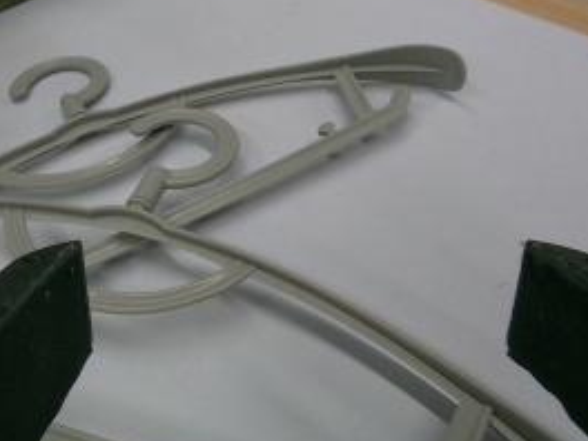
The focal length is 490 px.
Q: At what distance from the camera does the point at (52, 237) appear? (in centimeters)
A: 23.4
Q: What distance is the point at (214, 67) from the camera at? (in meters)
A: 0.326
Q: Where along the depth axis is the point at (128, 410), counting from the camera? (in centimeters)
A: 18.4
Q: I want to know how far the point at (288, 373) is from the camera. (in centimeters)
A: 19.6
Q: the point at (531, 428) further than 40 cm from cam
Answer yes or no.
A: No
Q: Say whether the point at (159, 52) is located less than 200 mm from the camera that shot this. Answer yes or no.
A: No
